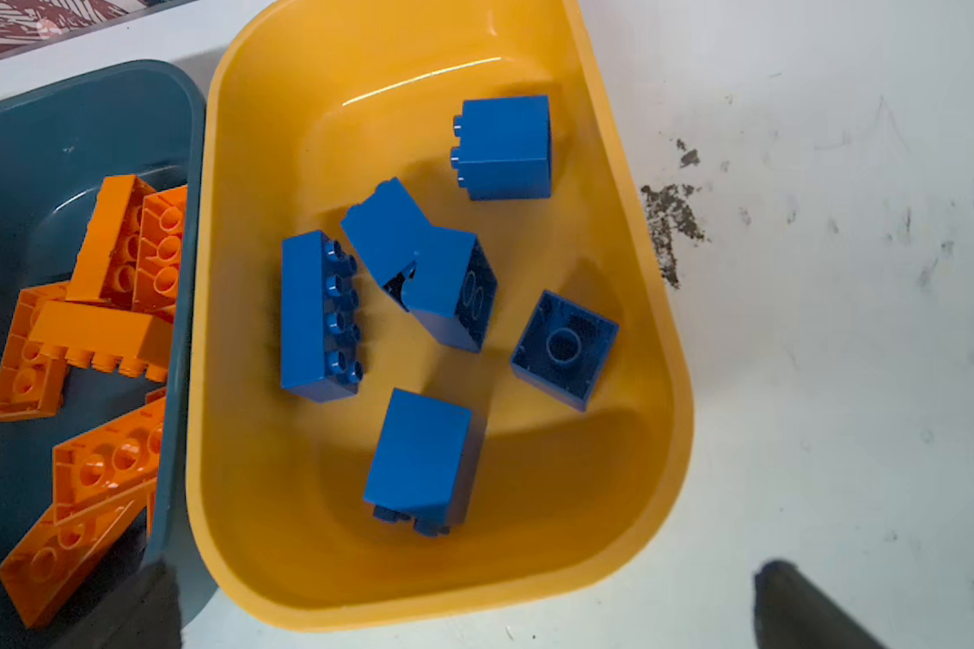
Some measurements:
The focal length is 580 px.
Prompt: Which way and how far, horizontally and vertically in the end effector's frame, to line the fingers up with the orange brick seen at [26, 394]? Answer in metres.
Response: left: 0.214 m and down: 0.095 m

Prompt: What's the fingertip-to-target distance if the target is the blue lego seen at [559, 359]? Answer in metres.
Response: ~0.130 m

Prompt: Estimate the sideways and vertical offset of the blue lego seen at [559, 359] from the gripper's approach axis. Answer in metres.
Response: right: 0.037 m and down: 0.043 m

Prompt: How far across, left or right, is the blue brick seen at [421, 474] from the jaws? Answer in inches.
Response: left: 0.6 in

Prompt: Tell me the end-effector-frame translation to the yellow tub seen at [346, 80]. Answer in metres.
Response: left: 0.060 m, up: 0.029 m and forward: 0.250 m

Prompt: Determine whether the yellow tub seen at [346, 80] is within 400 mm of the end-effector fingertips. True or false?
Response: true

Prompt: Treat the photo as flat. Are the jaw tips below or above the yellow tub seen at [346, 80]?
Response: below

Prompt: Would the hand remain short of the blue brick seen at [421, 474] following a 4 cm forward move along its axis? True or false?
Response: true

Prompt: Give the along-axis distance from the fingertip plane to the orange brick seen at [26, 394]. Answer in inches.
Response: ~6.5 in

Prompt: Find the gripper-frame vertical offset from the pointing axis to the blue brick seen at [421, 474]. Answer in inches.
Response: down: 2.7 in

